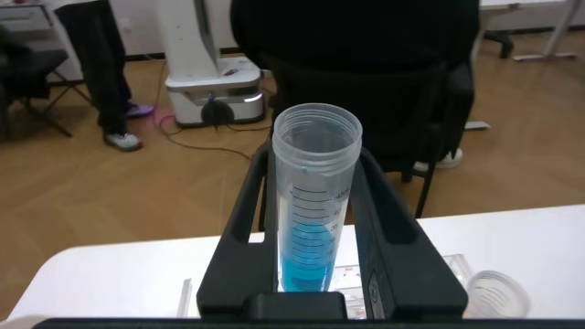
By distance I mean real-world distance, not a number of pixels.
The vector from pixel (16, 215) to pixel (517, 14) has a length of four hundred thirty centimetres.
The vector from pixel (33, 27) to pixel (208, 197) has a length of two hundred thirteen centimetres.
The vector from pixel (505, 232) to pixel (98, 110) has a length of one hundred eighty-seven centimetres.
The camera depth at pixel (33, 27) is two hundred twenty-two centimetres.
